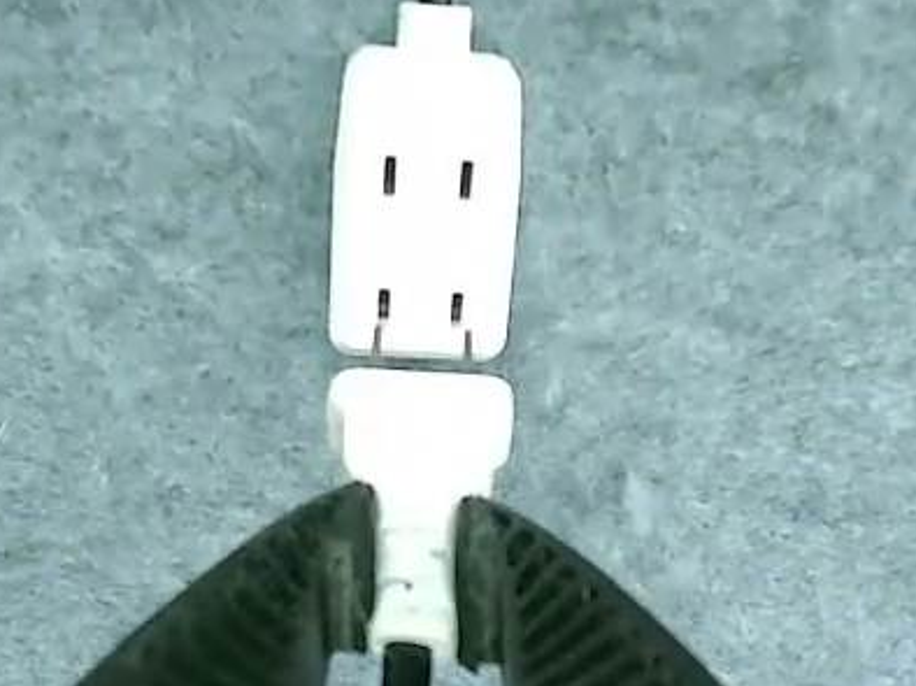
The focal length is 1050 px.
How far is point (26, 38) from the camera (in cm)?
17.5
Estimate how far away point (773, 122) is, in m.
0.177
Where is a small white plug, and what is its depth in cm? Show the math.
Position in the image: (382, 415)
Endpoints: (409, 643), (422, 374)
Span in the image = sqrt((422 - 409)^2 + (643 - 374)^2) = 269 px
Real span: about 3.4 cm
Distance from the camera = focal length * real span / span in the image = 1050 * 3.4 / 269 = 13.3 cm
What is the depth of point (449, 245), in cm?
16.7
